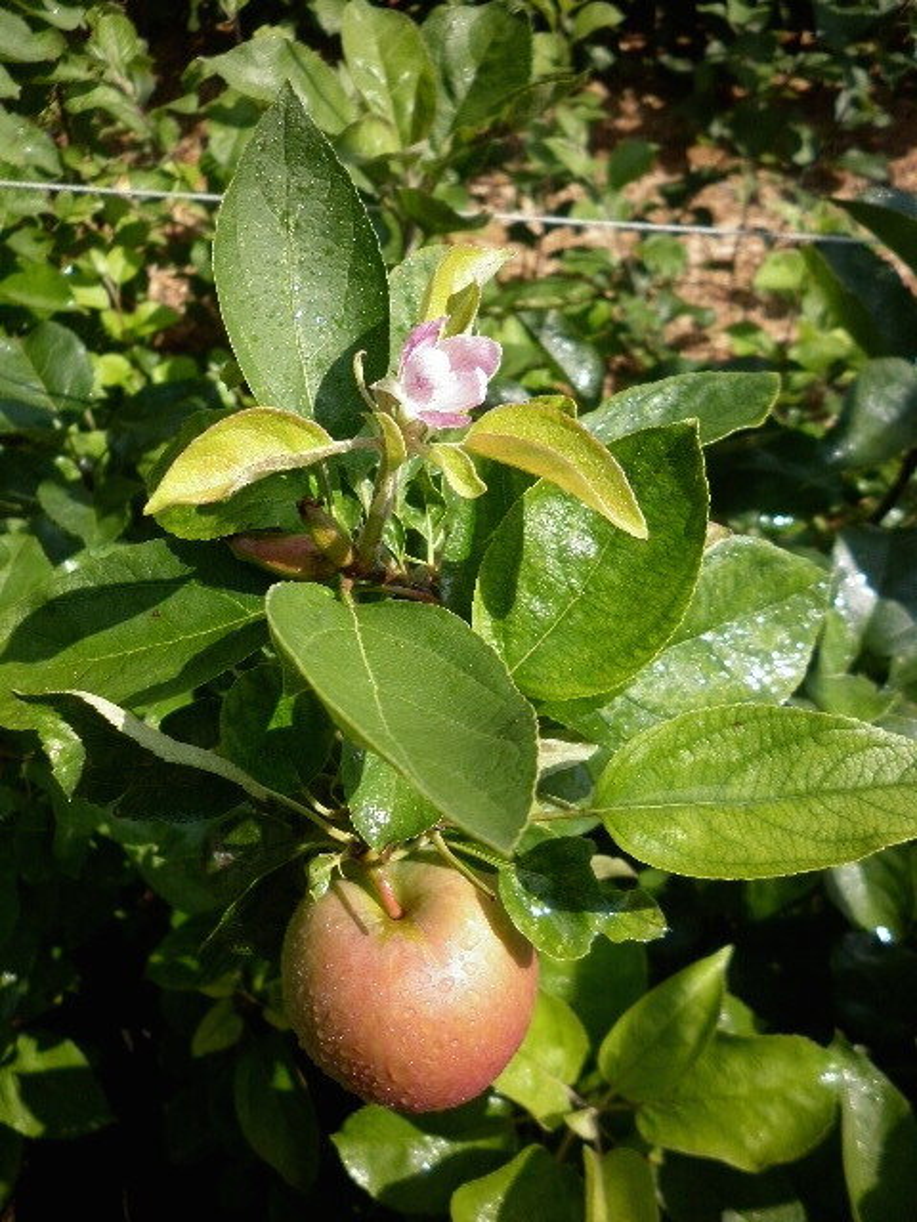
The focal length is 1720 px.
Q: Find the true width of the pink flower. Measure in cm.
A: around 2.8cm
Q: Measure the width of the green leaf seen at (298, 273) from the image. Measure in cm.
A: around 4.5cm
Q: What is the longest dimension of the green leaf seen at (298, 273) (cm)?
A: around 9.5cm
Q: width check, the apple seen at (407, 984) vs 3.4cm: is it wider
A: yep
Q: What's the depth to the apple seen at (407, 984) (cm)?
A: around 46.0cm
